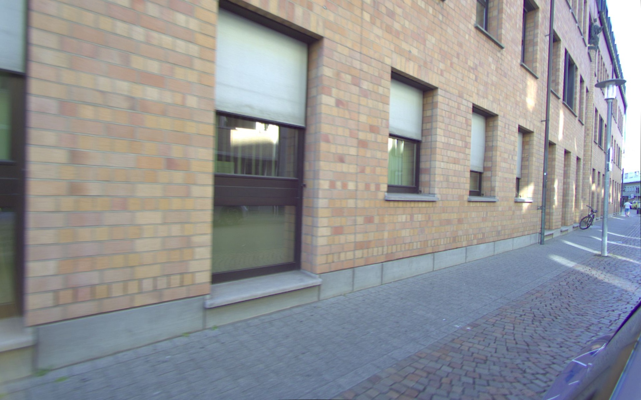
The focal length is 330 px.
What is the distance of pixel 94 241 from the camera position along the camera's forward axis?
286 centimetres

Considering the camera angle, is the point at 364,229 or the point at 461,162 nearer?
the point at 364,229

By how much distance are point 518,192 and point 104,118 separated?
11428 millimetres

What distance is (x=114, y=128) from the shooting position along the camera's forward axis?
2928 mm

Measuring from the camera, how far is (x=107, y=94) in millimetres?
2877

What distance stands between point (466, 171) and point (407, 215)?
236 centimetres

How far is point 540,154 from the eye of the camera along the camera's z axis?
10.7m

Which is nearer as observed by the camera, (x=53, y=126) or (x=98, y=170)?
(x=53, y=126)

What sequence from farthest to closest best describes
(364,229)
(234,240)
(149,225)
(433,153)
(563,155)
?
(563,155) > (433,153) > (364,229) > (234,240) > (149,225)

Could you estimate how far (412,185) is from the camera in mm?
6620

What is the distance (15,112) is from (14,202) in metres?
0.72

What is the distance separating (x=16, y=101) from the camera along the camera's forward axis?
274 centimetres

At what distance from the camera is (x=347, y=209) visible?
4.86 m

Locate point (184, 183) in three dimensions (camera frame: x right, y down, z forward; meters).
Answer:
(-1.33, -0.12, 3.35)

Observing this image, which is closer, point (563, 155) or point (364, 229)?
point (364, 229)

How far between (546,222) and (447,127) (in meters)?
6.65

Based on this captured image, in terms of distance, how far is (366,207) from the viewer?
16.8 ft

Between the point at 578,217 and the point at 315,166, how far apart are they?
18.0 m

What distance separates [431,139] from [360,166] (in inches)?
91.9

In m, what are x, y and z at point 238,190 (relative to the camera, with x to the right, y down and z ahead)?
(-0.97, -0.07, 4.13)

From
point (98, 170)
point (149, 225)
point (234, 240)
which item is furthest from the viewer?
point (234, 240)

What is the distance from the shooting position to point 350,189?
16.0 feet

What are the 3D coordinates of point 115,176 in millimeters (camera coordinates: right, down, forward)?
(-1792, -171, 2962)
